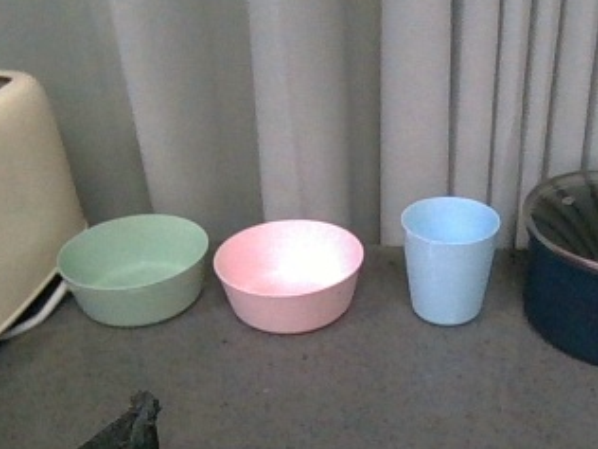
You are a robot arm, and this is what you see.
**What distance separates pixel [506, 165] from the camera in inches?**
24.8 inches.

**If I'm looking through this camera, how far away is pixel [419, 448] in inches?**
18.3 inches.

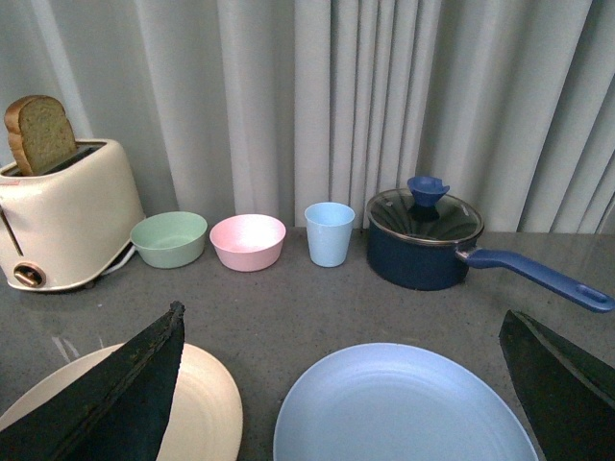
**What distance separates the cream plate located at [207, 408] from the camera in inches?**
14.4 inches.

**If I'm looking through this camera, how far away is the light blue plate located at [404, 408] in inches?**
14.9 inches.

